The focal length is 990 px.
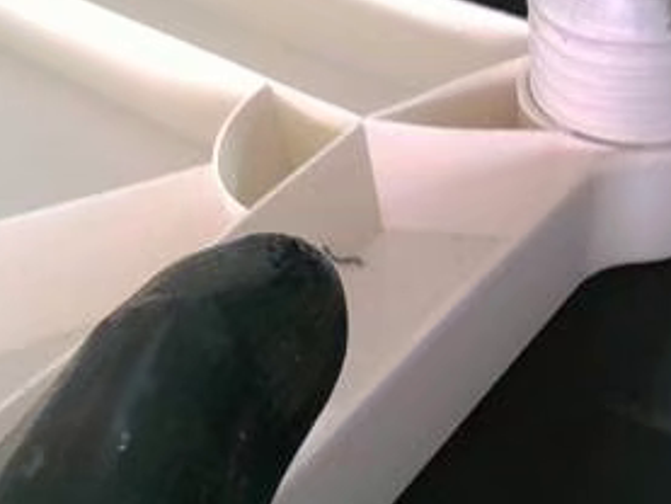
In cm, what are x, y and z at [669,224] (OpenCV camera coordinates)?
(7.6, -0.6, 21.5)

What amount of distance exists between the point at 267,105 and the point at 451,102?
4.3cm

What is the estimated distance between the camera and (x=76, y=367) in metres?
0.07

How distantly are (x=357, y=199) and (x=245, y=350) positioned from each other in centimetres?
14.0

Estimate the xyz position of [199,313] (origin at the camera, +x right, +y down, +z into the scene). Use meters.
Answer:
(-0.010, 0.005, 0.080)

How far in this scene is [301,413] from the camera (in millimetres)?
93

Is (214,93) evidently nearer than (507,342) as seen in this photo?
No

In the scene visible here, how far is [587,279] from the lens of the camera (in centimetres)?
22.5

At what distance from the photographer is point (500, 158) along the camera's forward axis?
20.8 centimetres

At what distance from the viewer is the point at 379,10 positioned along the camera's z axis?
26.9 centimetres

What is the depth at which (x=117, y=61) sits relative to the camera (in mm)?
271

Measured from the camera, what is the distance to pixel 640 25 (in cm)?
18.3

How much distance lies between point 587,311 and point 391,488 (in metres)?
0.06

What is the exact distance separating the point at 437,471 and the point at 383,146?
69 millimetres

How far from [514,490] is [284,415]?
0.11 metres

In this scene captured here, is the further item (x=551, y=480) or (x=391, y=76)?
(x=391, y=76)

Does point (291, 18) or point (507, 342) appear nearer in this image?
point (507, 342)

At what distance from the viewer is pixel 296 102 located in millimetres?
231

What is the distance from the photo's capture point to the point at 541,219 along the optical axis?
196 mm

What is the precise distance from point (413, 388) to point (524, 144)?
6.0cm

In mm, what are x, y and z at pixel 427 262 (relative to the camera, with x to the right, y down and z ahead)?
(21, 3, 222)
